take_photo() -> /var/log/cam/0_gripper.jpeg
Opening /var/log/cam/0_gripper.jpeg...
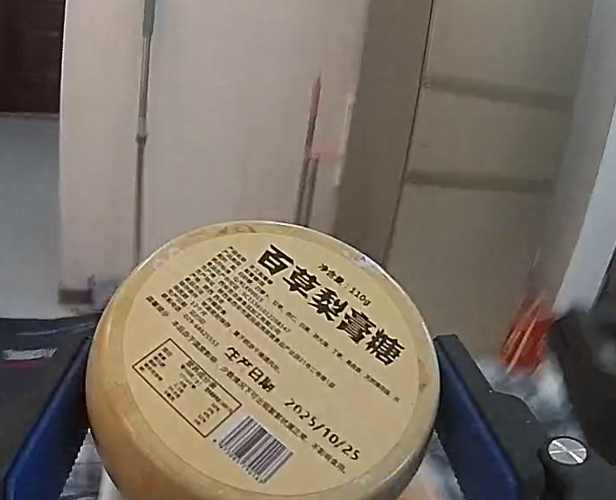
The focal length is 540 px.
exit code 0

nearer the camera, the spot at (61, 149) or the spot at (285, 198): The spot at (61, 149)
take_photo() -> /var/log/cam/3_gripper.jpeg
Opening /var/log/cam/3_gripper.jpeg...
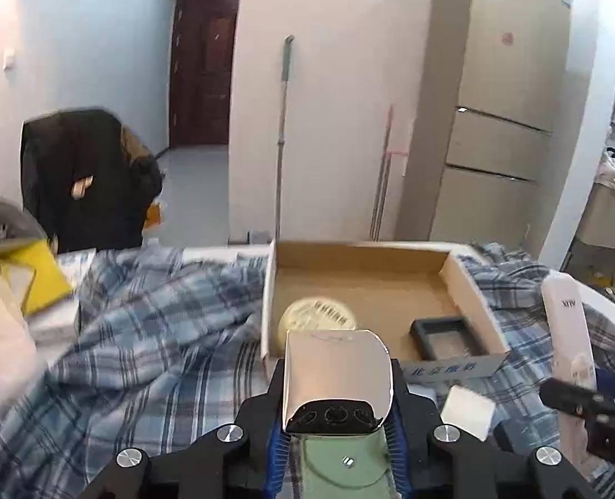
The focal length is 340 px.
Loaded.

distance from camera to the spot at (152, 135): 3.54 m
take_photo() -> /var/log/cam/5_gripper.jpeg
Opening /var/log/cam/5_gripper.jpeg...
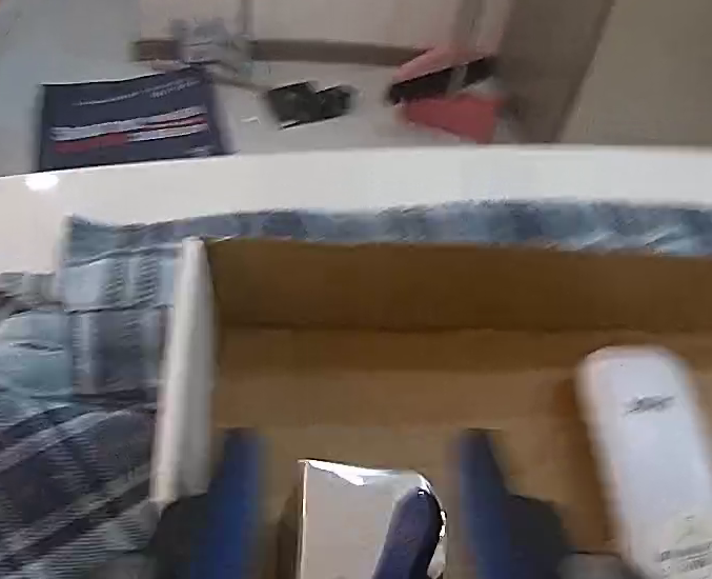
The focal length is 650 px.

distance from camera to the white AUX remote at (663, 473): 0.17 m
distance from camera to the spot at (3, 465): 0.15 m
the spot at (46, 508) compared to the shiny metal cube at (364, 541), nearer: The shiny metal cube at (364, 541)
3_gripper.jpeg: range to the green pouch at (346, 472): 0.20 m
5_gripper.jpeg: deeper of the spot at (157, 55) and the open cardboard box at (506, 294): The spot at (157, 55)
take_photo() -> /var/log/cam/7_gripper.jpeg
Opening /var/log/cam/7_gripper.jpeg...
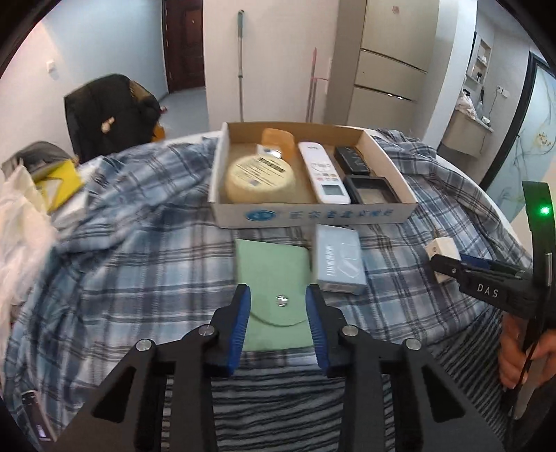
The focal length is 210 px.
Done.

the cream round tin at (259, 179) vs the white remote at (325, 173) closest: The cream round tin
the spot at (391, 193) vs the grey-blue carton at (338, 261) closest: The grey-blue carton at (338, 261)
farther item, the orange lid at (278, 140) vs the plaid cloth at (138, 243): The orange lid
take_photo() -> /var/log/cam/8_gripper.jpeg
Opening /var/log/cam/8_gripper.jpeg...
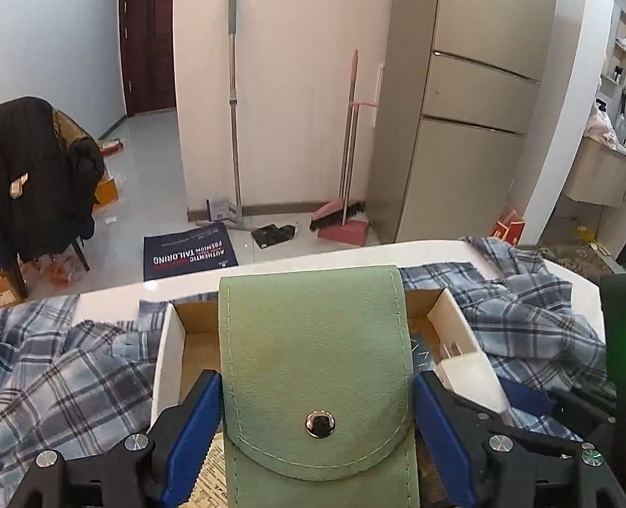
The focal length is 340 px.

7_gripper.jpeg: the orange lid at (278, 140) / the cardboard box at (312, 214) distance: 0.11 m
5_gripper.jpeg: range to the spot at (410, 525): 0.12 m
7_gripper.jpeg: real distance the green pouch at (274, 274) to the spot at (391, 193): 0.20 m
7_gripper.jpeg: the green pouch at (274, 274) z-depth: 0.17 m
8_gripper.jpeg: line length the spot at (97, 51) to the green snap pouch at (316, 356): 3.88 m
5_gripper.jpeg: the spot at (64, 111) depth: 1.37 m
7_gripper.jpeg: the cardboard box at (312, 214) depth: 0.22 m
